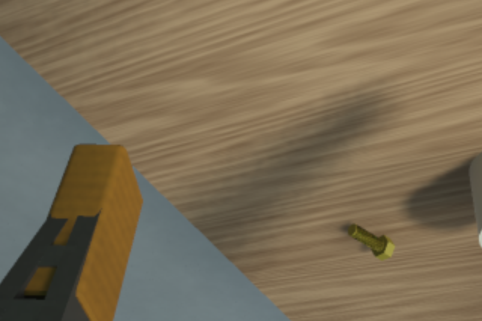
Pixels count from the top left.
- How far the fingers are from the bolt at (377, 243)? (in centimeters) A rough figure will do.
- My estimate: 16 cm.
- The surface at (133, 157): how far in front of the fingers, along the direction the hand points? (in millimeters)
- 84 mm ahead.
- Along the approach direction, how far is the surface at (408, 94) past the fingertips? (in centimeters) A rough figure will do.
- It's 8 cm.
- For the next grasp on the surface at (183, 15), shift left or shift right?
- Should be left.
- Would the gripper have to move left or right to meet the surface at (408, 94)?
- Right, judging by the image.
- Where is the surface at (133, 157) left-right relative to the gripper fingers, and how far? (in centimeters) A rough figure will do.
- Probably 9 cm to the left.
